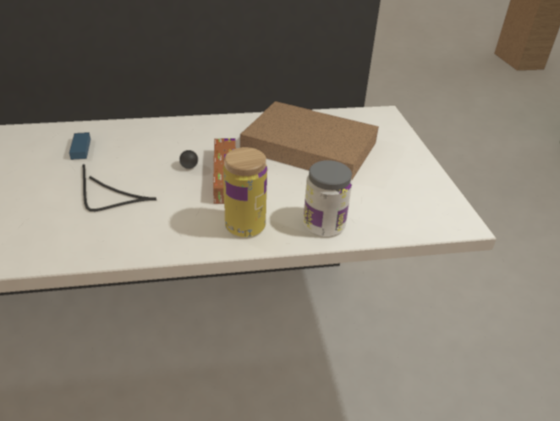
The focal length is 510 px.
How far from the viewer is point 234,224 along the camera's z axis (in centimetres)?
87.1

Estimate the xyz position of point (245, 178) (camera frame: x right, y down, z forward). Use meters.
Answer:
(-0.055, -0.051, 0.811)

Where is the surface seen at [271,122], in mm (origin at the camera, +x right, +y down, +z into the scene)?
(-18, -196, 1133)

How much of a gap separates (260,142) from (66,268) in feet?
1.536

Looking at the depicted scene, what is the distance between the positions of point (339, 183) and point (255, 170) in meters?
0.139

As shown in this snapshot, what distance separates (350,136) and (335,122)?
6.8 cm

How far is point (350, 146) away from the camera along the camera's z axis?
1064mm

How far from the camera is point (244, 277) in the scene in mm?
1936

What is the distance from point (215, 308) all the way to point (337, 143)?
95.3 cm

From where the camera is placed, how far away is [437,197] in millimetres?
1008

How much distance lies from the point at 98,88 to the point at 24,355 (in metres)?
0.895

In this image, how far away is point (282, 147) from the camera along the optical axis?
3.477ft

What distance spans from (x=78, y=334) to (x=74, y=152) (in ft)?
2.859

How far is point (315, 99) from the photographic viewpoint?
1.540 metres

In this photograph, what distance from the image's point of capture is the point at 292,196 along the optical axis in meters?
0.993

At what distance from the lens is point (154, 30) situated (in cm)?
133.2

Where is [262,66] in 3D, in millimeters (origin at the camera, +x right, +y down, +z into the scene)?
(-49, -411, 1446)

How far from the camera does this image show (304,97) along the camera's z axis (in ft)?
5.019
